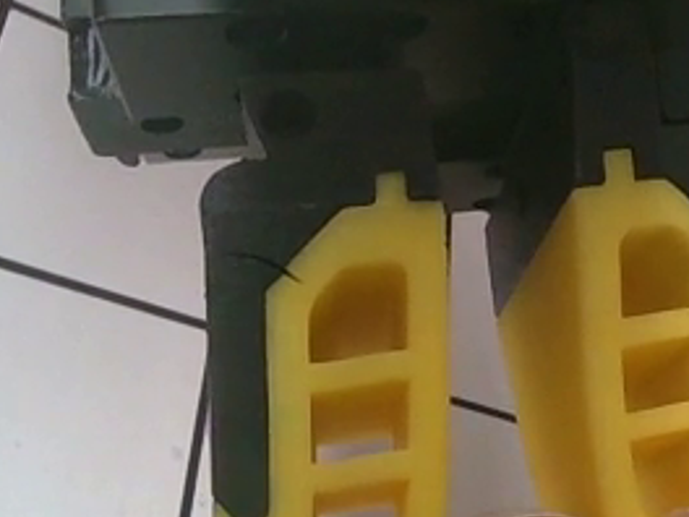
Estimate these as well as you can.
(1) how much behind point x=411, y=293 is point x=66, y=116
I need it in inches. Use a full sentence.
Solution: The distance from the camera to point x=66, y=116 exceeds that to point x=411, y=293 by 10.6 in.
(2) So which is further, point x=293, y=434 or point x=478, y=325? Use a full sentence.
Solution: Measured from the camera, the farther of point x=293, y=434 and point x=478, y=325 is point x=478, y=325.
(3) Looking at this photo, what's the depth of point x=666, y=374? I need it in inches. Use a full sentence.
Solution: From the lens, point x=666, y=374 is about 4.8 in away.
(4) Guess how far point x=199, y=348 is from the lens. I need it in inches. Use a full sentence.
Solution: The range from the camera to point x=199, y=348 is 14.9 in.
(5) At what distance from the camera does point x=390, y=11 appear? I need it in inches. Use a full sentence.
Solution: The distance between the lens and point x=390, y=11 is 4.6 in.
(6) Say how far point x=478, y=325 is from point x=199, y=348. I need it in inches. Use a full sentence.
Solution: As the crow flies, point x=478, y=325 to point x=199, y=348 is 5.2 in.
